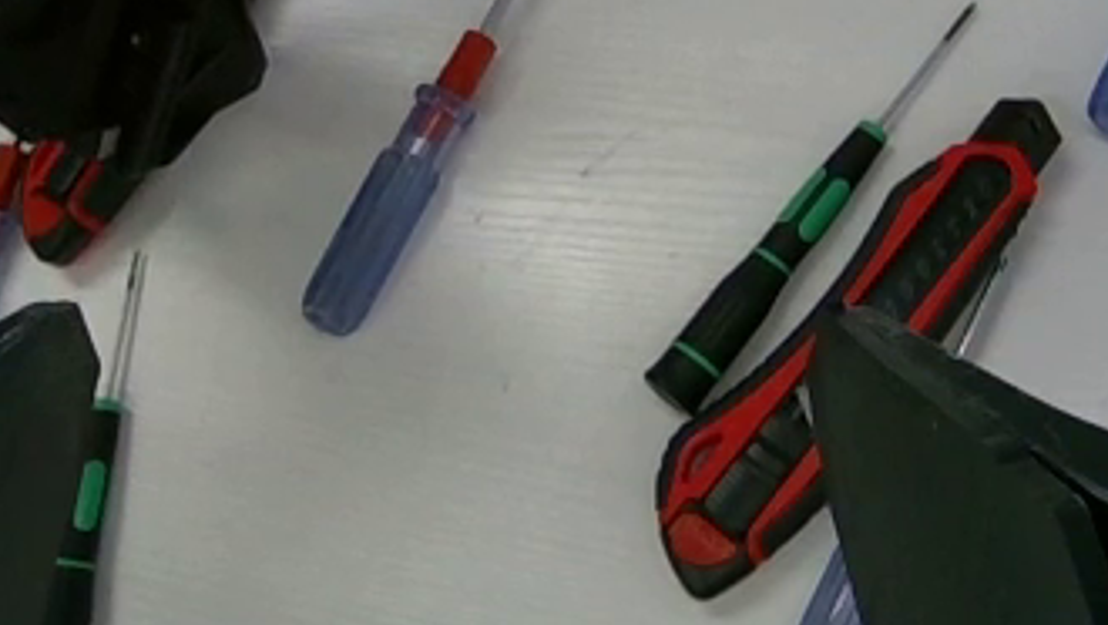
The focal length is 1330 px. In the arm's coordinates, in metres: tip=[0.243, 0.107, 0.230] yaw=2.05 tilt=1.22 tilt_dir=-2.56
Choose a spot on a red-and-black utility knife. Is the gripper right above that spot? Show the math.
Red-and-black utility knife: at (740, 475)
Spot straight below the gripper: (675, 505)
Gap right in the image: about 0.017 m
Gap up in the image: about 0.007 m
Image right, in the arm's axes = (cos(yaw), sin(yaw)) = (cos(2.05), sin(2.05)) = (-0.461, 0.887)
Image up, in the arm's axes = (-sin(yaw), cos(yaw)) = (-0.887, -0.461)
Move = gap right * image right + gap up * image up = 0.017 * (-0.461, 0.887) + 0.007 * (-0.887, -0.461) = (-0.014, 0.012) m
Target = tip + move = (0.243, 0.107) + (-0.014, 0.012) = (0.229, 0.119) m
Distance to move = sqrt((-0.014)^2 + 0.012^2) = 0.018 m
Lined up (within 0.02 m)? 0.018 < 0.02, so yes
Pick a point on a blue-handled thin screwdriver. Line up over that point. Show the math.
Blue-handled thin screwdriver: at (381, 220)
Spot straight below the gripper: (675, 505)
Gap right in the image: about -0.083 m
Gap up in the image: about 0.085 m
Image right, in the arm's axes = (cos(yaw), sin(yaw)) = (cos(2.05), sin(2.05)) = (-0.461, 0.887)
Image up, in the arm's axes = (-sin(yaw), cos(yaw)) = (-0.887, -0.461)
Move = gap right * image right + gap up * image up = -0.083 * (-0.461, 0.887) + 0.085 * (-0.887, -0.461) = (-0.037, -0.113) m
Target = tip + move = (0.243, 0.107) + (-0.037, -0.113) = (0.206, -0.006) m
Distance to move = sqrt((-0.037)^2 + (-0.113)^2) = 0.119 m
Already lined up (within 0.02 m)? 0.119 >= 0.02, so no
